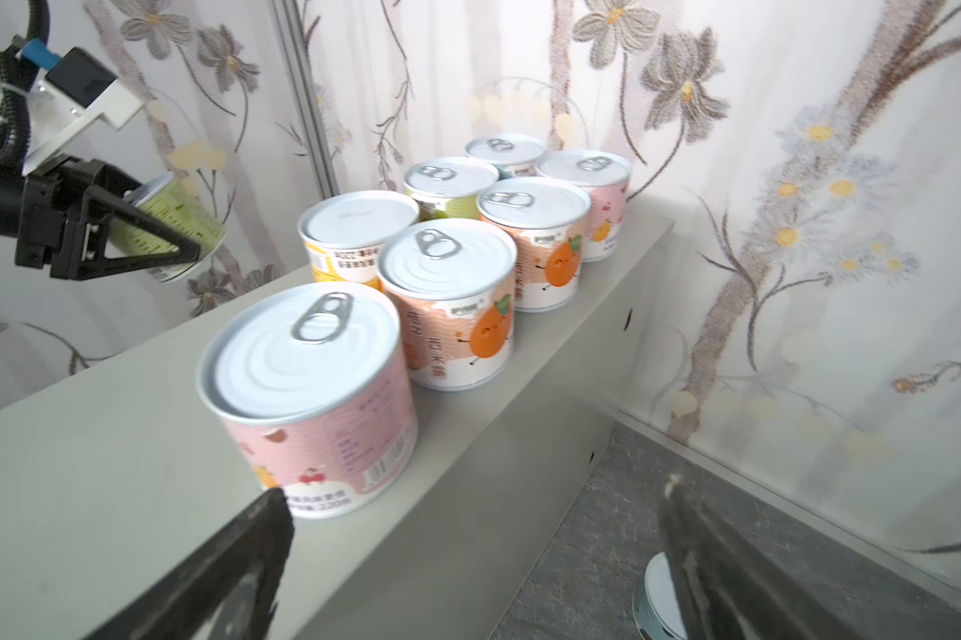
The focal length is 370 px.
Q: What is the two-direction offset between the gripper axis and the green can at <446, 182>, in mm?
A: 17 mm left and 32 mm up
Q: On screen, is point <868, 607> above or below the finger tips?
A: below
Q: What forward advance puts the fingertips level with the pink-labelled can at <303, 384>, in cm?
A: 5 cm
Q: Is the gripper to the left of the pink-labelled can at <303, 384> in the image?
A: no
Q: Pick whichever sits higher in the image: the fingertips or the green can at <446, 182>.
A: the green can at <446, 182>
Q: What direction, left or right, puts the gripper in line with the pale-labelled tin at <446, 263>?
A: left
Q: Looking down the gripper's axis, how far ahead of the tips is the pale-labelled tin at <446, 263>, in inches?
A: 5 in
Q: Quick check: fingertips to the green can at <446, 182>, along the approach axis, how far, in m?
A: 0.23 m
